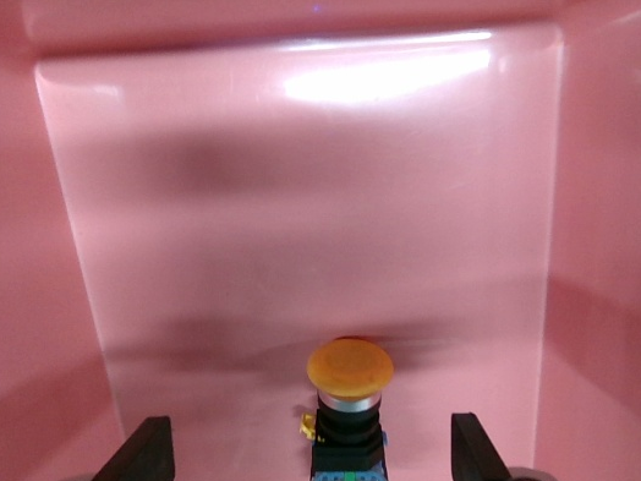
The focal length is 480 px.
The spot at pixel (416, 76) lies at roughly 197 mm from the camera.
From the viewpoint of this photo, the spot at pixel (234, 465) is 255 mm away.
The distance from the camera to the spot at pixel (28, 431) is 192 mm.
